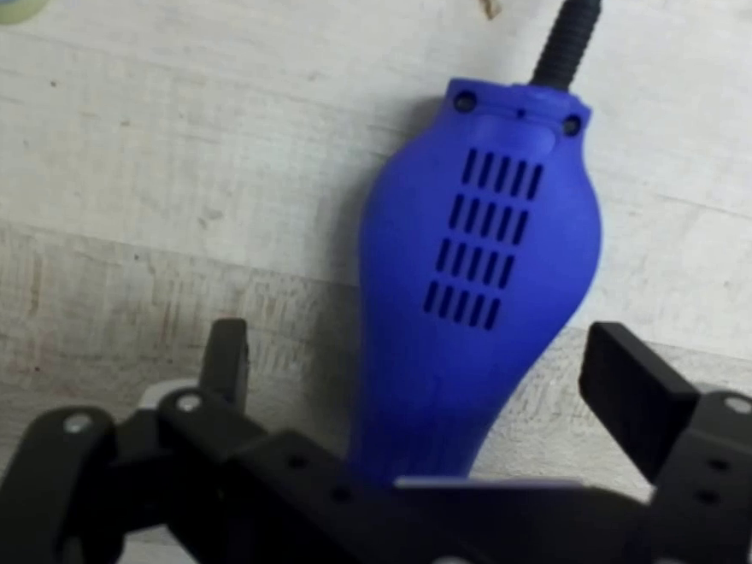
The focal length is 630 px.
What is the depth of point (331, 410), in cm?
18.7
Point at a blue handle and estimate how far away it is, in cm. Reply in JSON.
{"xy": [479, 227], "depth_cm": 13.6}
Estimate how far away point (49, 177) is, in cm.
15.9
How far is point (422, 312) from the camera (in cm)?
14.3
